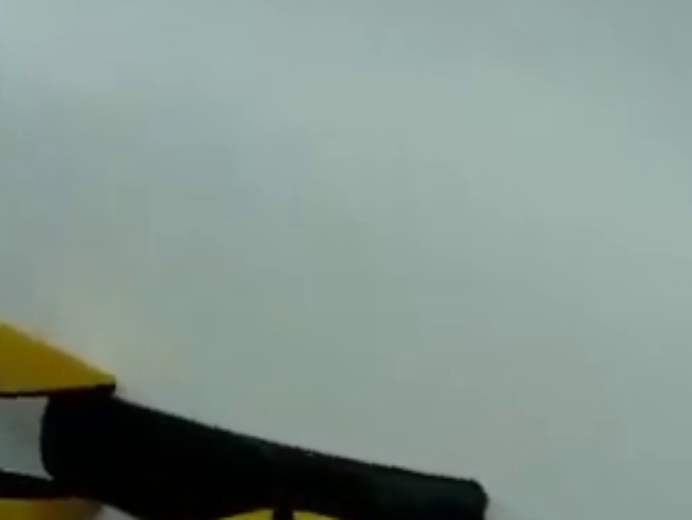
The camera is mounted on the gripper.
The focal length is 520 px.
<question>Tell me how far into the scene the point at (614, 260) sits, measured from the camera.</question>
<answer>~13.8 cm.</answer>
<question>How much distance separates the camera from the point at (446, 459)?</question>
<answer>~13.9 cm.</answer>
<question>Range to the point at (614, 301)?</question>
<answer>~13.6 cm.</answer>
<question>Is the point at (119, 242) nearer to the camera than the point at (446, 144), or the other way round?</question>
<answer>The point at (446, 144).</answer>
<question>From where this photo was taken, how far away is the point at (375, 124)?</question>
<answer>~16.6 cm.</answer>
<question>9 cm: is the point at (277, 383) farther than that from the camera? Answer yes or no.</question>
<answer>Yes.</answer>
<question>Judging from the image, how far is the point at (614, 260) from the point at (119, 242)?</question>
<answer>~17.0 cm.</answer>
